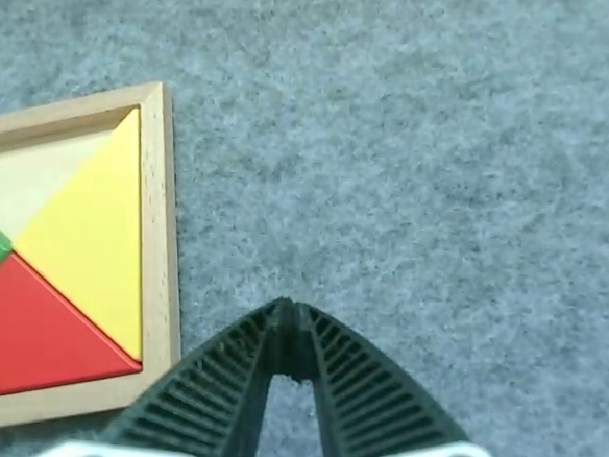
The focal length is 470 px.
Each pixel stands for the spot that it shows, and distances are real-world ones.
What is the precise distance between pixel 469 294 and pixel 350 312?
1.49 inches

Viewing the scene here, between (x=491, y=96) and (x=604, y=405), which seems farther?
(x=491, y=96)

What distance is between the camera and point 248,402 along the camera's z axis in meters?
0.095

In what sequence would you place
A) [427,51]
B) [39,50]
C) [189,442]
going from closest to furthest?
1. [189,442]
2. [427,51]
3. [39,50]

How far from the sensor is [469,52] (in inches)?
6.91

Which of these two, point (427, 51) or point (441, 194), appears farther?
point (427, 51)

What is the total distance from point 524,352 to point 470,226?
0.041m

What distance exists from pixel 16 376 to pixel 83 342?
24 mm

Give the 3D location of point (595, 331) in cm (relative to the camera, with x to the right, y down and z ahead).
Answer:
(8.6, 3.0, 13.7)

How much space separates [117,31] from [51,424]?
0.521 ft

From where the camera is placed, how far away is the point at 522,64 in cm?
17.0

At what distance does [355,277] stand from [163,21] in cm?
14.2

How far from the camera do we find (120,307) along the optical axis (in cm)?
15.6

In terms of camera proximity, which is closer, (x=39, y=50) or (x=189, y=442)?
(x=189, y=442)

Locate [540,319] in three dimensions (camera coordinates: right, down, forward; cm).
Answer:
(7.2, 2.8, 14.1)

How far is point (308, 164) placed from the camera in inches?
6.74

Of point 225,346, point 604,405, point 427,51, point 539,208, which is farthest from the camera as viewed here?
point 427,51

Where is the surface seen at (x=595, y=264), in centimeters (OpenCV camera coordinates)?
(9.0, 1.1, 14.3)

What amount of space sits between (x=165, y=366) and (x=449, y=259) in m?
0.096

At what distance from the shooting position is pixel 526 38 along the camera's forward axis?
0.173m

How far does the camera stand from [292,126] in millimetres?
178

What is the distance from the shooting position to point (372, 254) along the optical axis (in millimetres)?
156

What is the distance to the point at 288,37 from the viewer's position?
19.3 cm
